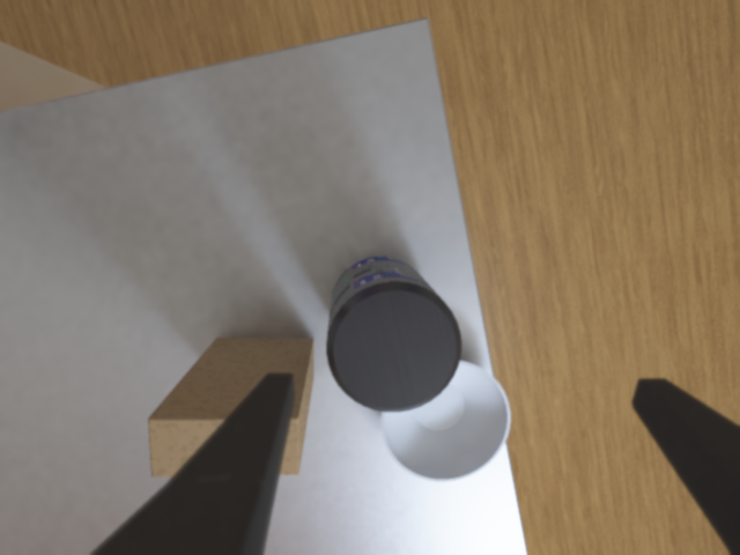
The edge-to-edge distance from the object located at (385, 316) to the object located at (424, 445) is 0.010 metres.
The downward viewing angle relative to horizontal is 80°.
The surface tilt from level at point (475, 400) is 37°.
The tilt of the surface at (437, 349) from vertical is 90°.
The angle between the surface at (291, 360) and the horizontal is 90°.
